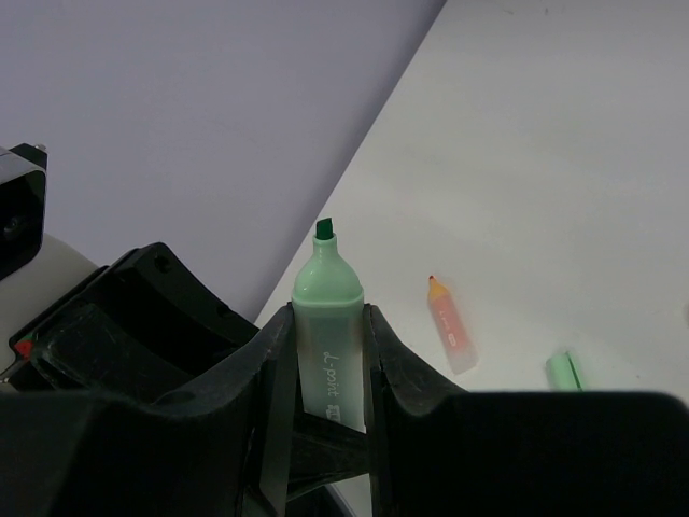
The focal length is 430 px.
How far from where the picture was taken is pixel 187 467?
0.171ft

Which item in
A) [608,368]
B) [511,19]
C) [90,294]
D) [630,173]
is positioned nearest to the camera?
[90,294]

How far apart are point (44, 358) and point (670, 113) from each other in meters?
0.44

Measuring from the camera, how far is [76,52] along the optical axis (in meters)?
0.43

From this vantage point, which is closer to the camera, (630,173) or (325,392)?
(325,392)

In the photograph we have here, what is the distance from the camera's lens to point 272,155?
1.928 feet

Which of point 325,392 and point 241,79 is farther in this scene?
point 241,79

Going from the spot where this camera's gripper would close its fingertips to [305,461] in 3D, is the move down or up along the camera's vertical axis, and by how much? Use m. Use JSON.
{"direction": "down", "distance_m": 0.057}

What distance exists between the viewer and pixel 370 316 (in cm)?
13.2

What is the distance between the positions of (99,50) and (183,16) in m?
0.10

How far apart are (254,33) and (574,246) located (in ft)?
1.41

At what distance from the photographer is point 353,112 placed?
625 mm

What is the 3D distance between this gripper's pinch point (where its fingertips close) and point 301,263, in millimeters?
466

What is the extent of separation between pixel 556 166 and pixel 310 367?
1.132ft

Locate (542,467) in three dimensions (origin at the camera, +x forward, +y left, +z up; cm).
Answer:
(3.0, -1.4, -1.5)

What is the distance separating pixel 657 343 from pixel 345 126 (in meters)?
0.47

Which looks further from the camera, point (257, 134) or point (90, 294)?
point (257, 134)

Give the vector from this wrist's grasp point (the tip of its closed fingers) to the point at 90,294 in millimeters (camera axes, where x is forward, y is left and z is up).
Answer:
(3, 87, 7)

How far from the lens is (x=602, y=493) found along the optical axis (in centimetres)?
2.9

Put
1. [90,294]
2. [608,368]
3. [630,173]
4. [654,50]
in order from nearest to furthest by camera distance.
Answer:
1. [90,294]
2. [608,368]
3. [630,173]
4. [654,50]

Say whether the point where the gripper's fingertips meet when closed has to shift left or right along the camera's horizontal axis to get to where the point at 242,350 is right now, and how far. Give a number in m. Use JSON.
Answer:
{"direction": "left", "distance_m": 0.020}

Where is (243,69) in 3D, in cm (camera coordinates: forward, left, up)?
(52.2, 12.7, 23.7)

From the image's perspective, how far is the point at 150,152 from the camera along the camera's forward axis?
50.4 cm

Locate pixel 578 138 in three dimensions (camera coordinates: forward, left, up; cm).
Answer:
(39.0, -21.5, 11.4)

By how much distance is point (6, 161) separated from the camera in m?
0.13

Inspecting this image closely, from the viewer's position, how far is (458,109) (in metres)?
0.51

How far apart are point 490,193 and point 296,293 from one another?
344 mm
